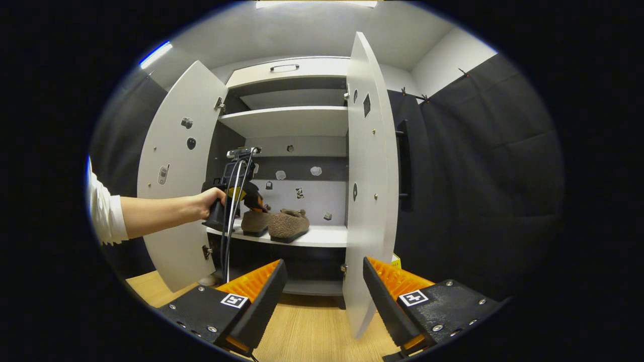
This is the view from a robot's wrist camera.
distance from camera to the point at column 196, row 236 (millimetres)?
about 370 millimetres
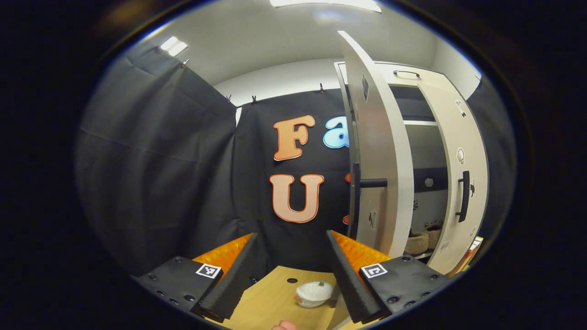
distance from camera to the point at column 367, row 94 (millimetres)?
about 199 millimetres
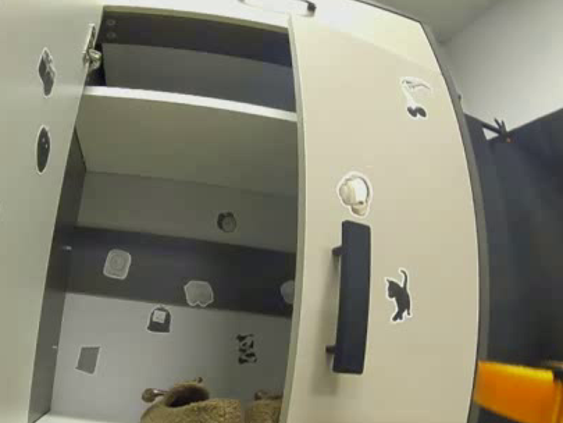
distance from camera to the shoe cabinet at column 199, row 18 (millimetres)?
about 665 millimetres
